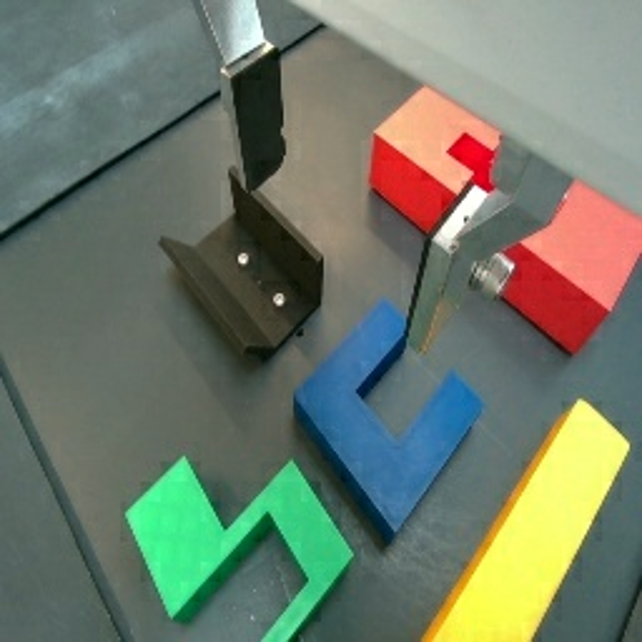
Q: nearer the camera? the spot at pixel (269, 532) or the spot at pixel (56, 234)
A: the spot at pixel (269, 532)
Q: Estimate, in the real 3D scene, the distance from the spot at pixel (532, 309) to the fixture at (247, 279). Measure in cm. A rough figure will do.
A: 25 centimeters
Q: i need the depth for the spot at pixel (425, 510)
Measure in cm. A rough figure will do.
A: 28 centimeters
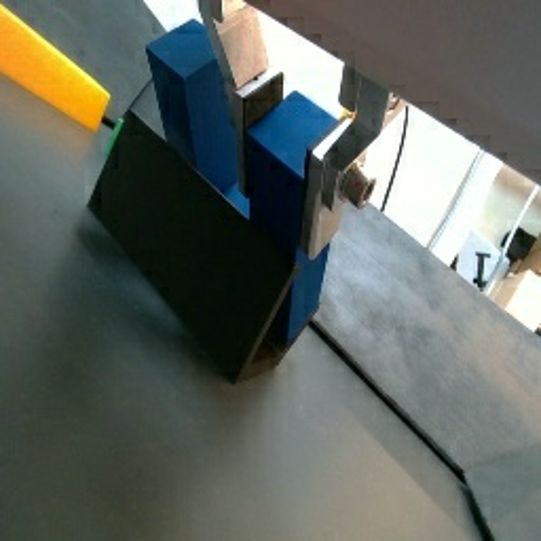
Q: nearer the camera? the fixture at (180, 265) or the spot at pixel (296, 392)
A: the fixture at (180, 265)
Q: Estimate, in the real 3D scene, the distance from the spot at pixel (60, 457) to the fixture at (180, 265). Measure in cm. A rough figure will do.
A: 10 centimeters
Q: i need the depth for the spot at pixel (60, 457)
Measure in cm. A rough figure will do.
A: 7 centimeters
